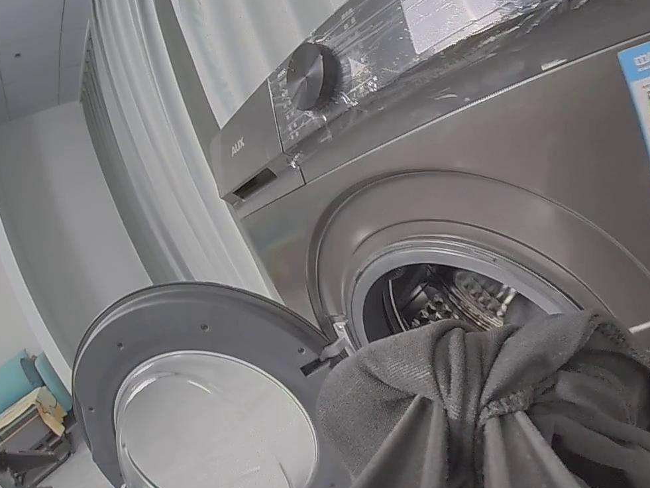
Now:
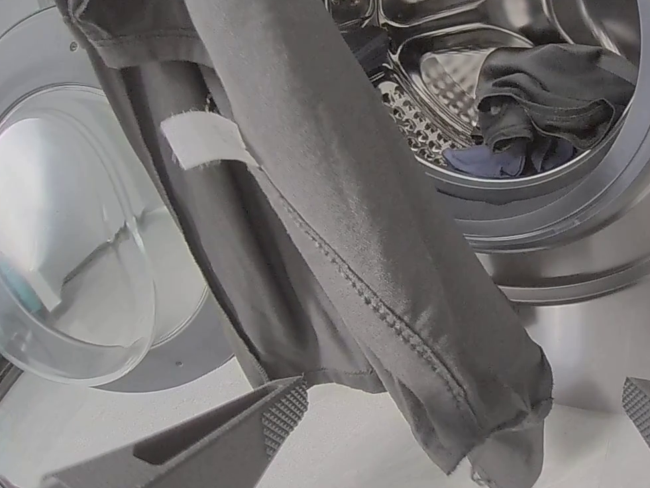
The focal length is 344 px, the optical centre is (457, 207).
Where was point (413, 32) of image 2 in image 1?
hidden
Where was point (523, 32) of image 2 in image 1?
hidden
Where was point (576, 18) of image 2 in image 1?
hidden
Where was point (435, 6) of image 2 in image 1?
hidden
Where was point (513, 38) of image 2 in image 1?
hidden
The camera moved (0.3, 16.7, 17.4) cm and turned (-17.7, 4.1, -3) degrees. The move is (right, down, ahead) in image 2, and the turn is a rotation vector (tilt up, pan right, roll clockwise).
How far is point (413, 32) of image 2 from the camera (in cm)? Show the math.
In image 1: hidden, so can't triangulate
Depth by eye: about 52.8 cm
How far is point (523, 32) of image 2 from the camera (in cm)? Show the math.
In image 1: hidden, so can't triangulate
Depth by eye: about 43.8 cm
